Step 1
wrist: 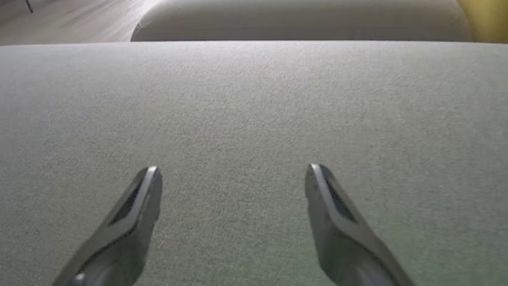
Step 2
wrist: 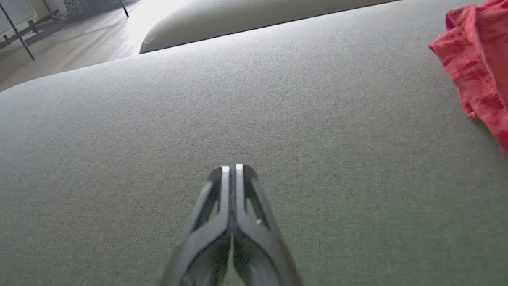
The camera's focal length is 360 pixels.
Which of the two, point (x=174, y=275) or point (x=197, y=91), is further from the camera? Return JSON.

{"estimate": "point (x=197, y=91)"}

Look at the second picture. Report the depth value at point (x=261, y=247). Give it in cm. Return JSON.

{"estimate_cm": 7.5}

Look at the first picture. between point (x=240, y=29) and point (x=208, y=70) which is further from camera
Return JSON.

{"estimate": "point (x=240, y=29)"}

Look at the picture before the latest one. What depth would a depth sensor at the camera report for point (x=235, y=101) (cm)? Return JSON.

{"estimate_cm": 27.2}

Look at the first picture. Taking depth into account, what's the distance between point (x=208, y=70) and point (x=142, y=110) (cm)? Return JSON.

{"estimate_cm": 8.1}

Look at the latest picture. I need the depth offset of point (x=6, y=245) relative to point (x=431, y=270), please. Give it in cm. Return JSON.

{"estimate_cm": 8.0}

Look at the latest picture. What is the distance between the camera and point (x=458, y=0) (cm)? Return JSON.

{"estimate_cm": 40.8}

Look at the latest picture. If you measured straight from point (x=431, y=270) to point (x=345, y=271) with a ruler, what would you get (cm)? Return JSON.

{"estimate_cm": 4.0}

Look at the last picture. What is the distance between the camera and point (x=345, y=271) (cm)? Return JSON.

{"estimate_cm": 18.8}

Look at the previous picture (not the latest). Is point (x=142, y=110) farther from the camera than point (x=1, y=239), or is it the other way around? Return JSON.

{"estimate": "point (x=142, y=110)"}

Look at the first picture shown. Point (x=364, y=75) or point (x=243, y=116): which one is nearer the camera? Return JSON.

{"estimate": "point (x=243, y=116)"}

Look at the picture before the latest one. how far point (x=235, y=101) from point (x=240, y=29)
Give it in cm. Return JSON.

{"estimate_cm": 34.6}

